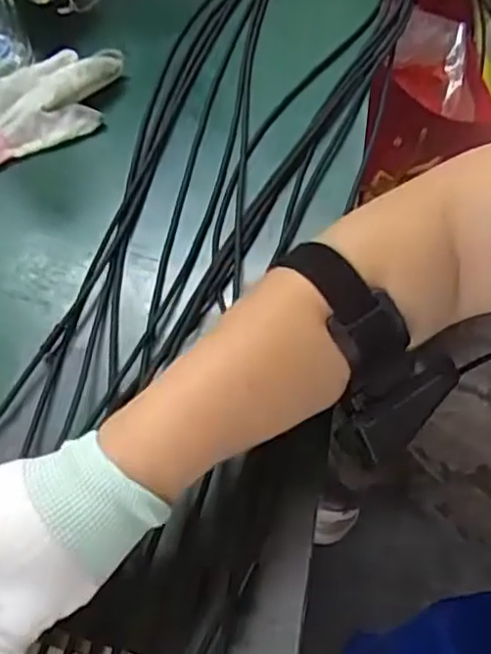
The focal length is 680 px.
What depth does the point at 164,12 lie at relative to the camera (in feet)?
2.075

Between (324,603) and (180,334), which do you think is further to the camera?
(324,603)

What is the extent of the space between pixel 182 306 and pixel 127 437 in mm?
166

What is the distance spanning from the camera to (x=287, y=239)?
1.531 feet

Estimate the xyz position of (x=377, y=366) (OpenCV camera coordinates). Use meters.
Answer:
(0.066, 0.020, 0.342)

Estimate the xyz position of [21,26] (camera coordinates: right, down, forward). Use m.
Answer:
(-0.188, -0.252, 0.576)

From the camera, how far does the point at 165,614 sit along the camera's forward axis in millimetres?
344

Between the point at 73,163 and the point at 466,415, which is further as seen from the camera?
the point at 73,163

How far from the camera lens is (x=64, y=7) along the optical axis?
594 millimetres

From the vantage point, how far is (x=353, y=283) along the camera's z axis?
1.088ft

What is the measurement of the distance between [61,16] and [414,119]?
371mm

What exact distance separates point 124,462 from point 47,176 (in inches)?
12.39

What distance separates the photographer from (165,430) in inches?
11.63

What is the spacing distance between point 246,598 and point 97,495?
11.3 centimetres

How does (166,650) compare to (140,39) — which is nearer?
(166,650)

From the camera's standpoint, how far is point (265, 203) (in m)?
0.485

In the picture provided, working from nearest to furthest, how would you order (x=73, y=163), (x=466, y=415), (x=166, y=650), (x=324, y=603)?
(x=166, y=650), (x=466, y=415), (x=73, y=163), (x=324, y=603)

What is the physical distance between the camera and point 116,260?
465mm

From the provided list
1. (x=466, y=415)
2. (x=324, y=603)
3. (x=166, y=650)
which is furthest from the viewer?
(x=324, y=603)

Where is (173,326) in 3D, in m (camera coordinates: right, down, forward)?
(-0.046, -0.001, 0.440)

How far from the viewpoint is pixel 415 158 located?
2.537 feet

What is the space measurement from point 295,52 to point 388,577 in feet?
2.262

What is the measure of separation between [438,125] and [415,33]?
0.537ft
